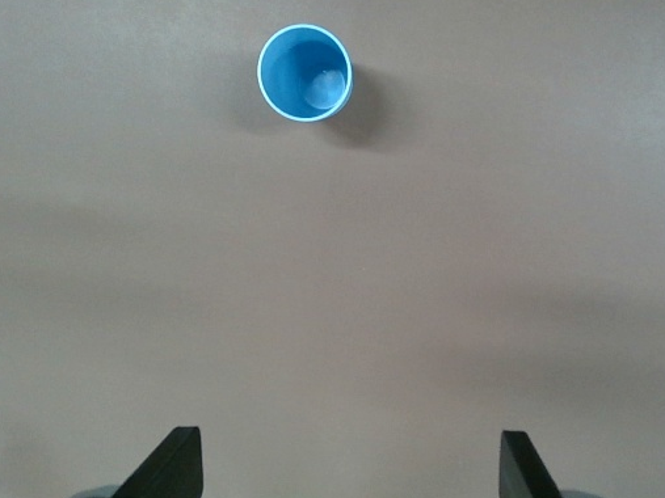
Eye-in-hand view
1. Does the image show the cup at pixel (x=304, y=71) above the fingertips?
yes
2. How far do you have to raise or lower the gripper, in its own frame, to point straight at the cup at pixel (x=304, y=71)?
up by 21 cm
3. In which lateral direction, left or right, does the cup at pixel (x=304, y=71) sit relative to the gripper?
left
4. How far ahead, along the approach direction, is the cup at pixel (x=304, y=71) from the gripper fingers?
38 cm
